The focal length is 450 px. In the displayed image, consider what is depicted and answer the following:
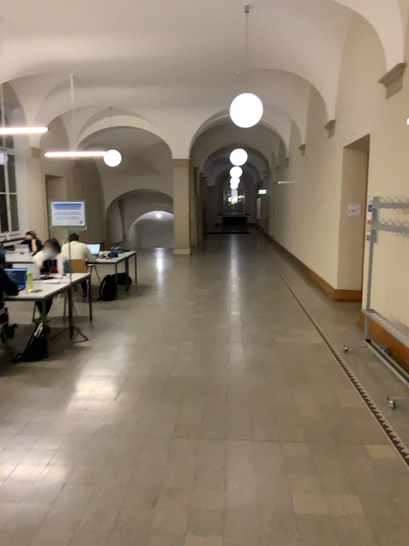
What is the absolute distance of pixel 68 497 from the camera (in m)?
2.68

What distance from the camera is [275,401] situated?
4.01 meters

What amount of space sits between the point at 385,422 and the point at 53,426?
8.60ft

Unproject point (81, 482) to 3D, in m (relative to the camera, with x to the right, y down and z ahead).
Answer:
(-0.77, 1.34, 2.82)

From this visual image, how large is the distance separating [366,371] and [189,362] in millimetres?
1833

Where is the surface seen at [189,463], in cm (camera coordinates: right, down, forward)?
(-9, 132, 305)

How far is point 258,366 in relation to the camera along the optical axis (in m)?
4.77

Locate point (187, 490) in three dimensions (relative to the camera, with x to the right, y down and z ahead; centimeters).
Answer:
(-10, 136, 276)

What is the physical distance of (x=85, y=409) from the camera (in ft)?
12.5

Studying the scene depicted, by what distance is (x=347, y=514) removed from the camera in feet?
8.34

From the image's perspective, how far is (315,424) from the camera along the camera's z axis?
141 inches

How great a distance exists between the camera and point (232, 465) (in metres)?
3.02

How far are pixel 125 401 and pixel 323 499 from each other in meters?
1.93

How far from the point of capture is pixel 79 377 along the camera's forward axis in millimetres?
4496

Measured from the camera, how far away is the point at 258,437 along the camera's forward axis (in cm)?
339
